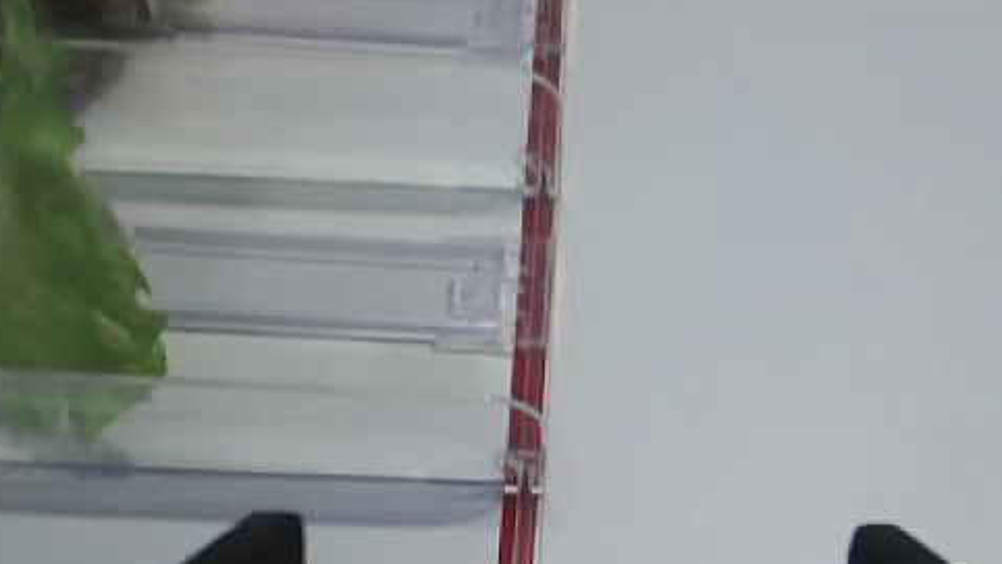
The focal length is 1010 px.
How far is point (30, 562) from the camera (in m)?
0.28
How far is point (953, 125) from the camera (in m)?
0.37
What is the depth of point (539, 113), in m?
0.36
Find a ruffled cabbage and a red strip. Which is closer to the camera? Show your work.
Ruffled cabbage: at (44, 248), depth ≈ 24.2 cm
Red strip: at (529, 521), depth ≈ 29.3 cm
Comparison: 24.2 < 29.3
Closer to the camera: ruffled cabbage
